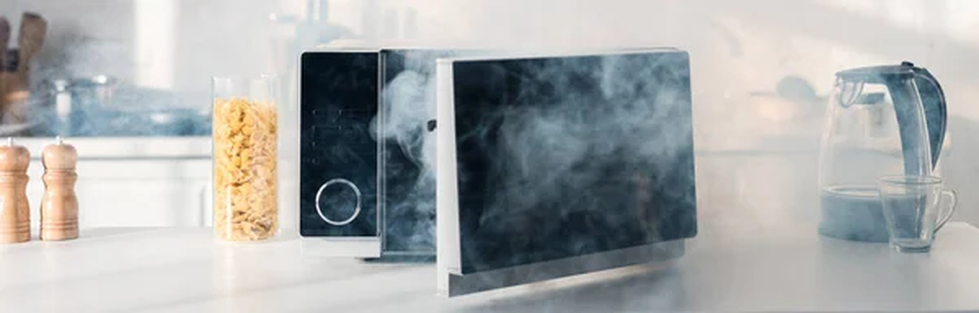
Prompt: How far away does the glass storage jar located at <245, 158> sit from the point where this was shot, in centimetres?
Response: 222.8 cm

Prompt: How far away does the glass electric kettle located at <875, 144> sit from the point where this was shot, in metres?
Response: 2.339 m

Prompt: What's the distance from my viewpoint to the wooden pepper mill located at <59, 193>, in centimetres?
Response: 225.1 cm

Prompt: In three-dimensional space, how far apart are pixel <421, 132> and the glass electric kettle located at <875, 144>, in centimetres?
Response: 73.0 cm

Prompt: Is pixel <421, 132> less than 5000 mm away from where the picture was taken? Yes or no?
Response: Yes

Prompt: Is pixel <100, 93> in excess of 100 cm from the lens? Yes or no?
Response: Yes

